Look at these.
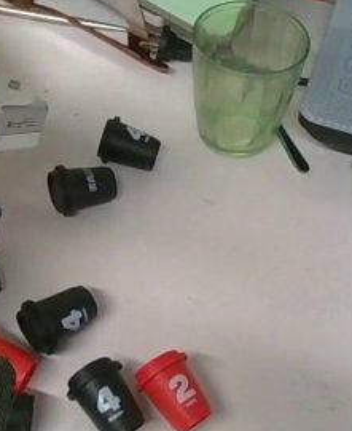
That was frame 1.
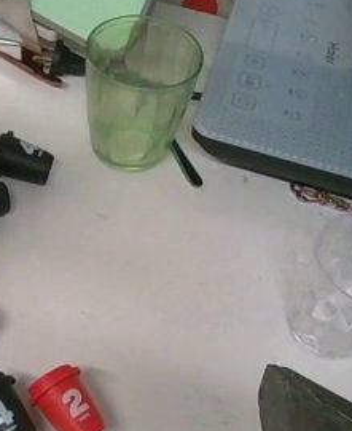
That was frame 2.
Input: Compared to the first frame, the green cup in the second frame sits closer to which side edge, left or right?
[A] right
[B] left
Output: B
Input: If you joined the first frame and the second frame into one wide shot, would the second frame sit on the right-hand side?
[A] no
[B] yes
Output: B
